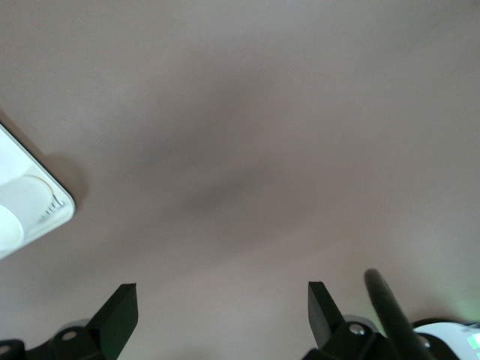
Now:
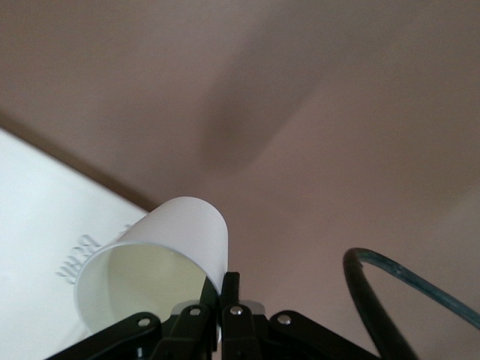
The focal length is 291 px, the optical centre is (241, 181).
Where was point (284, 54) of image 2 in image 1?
[185, 132]
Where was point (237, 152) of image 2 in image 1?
[138, 178]
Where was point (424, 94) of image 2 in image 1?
[280, 191]
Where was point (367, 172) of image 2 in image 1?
[229, 226]
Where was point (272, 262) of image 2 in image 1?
[147, 256]
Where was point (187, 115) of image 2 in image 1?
[110, 144]
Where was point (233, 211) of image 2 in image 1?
[127, 214]
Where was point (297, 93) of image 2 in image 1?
[188, 158]
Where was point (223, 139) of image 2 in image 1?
[131, 167]
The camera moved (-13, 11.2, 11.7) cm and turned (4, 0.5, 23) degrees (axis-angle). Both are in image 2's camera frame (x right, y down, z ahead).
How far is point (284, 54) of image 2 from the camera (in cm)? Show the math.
In image 1: (185, 132)
Lens distortion: small
With the camera's turn undone = (185, 132) rotated by (-4, -0.5, -23) degrees = (172, 178)
Disparity in y = 178 - 54 = 124 px
Pixels from centre = 178 - 181 = -3 px
Depth = (focal length * move down - pixels from centre * move ahead) / disparity = (291 * 11.2 - (-3) * 11.7) / 124 = (3259.2 - (-35.1)) / 124 = 3294.3 / 124 = 26.6 cm
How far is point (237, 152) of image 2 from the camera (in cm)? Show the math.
In image 1: (138, 178)
Lens distortion: small
With the camera's turn undone = (138, 178) rotated by (-4, -0.5, -23) degrees = (146, 239)
Disparity in x = 146 - 237 = -91 px
Pixels from centre = 146 - 241 = -95 px
Depth = (focal length * move right - pixels from centre * move ahead) / disparity = (291 * (-13) - (-95) * 11.7) / (-91) = (-3783 - (-1111.5)) / (-91) = -2671.5 / (-91) = 29.4 cm
